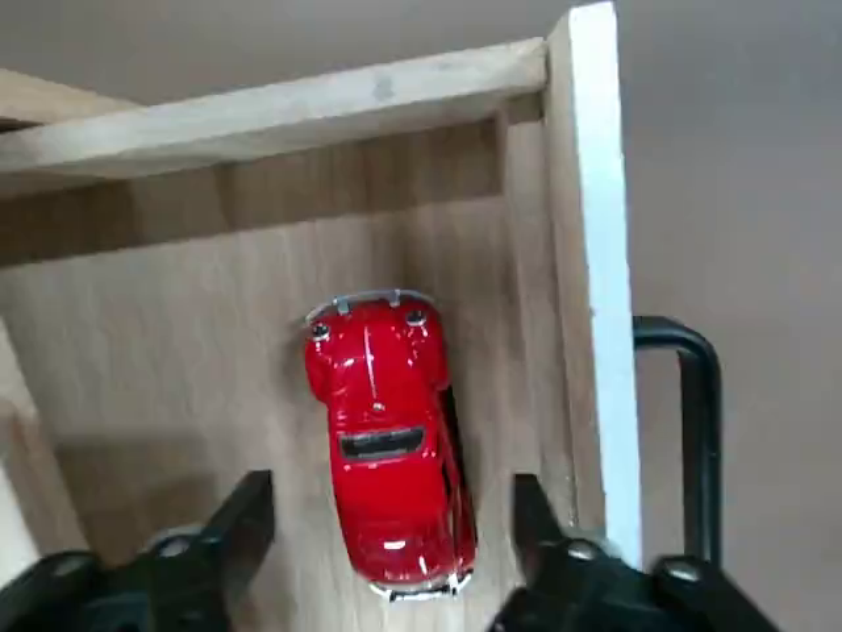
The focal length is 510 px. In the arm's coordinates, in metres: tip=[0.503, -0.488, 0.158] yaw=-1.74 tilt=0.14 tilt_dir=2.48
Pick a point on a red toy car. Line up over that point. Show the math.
Red toy car: pixel (388, 454)
Spot straight below the gripper: (396, 488)
Error right in the image ~ -0.002 m
Error up in the image ~ 0.013 m
Image right, in the arm's axes = (cos(yaw), sin(yaw)) = (cos(-1.74), sin(-1.74)) = (-0.168, -0.986)
Image up, in the arm's axes = (-sin(yaw), cos(yaw)) = (0.986, -0.168)
Move = error right * image right + error up * image up = -0.002 * (-0.168, -0.986) + 0.013 * (0.986, -0.168) = (0.013, 0.000) m
Target = tip + move = (0.503, -0.488) + (0.013, 0.000) = (0.516, -0.488) m
Distance to move = sqrt(0.013**2 + 0.000**2) = 0.013 m
Lined up already (within 0.02 m)? 0.013 < 0.02, so yes
